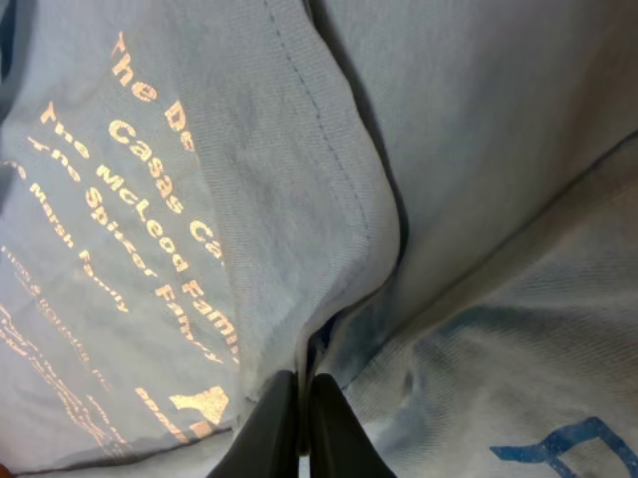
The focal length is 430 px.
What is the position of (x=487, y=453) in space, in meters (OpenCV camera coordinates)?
(0.048, 0.061, 0.124)

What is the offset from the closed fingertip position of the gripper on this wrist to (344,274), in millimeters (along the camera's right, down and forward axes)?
(10, -25, 17)

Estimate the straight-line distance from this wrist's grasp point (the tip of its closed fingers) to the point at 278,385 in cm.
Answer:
1.4

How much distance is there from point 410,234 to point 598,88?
4.7cm

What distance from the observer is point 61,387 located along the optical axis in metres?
0.25

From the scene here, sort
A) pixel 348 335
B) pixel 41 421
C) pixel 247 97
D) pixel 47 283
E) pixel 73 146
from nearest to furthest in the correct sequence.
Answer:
pixel 247 97
pixel 348 335
pixel 73 146
pixel 47 283
pixel 41 421

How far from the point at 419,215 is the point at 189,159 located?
6.9 cm

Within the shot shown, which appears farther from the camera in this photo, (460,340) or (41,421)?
(41,421)

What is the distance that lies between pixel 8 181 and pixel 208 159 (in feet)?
0.39

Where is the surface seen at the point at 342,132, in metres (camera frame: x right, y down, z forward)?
(0.005, -0.024, 0.099)

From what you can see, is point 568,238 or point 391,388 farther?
point 391,388

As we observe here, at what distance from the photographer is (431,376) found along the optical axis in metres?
0.12

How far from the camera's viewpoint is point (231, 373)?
16.7 cm

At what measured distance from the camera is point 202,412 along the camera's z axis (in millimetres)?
190

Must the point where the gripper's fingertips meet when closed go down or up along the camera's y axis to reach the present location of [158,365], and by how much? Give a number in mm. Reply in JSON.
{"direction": "down", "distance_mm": 22}

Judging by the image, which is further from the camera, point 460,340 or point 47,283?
point 47,283

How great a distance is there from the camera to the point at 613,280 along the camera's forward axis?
8.8 cm

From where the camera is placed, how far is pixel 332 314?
118mm

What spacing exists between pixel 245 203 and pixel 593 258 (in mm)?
80

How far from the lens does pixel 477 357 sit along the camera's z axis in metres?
0.11

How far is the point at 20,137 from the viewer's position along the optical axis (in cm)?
15.0

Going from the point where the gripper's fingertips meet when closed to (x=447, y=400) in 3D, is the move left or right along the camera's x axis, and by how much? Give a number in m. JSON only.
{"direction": "right", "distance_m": 0.039}

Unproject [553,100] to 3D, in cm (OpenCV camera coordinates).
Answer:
(4.3, -2.6, 8.1)

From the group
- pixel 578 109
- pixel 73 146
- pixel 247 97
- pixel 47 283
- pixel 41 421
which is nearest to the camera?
pixel 578 109

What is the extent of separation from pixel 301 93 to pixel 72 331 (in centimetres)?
18.4

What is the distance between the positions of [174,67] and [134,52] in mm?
16

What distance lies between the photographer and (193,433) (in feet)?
0.67
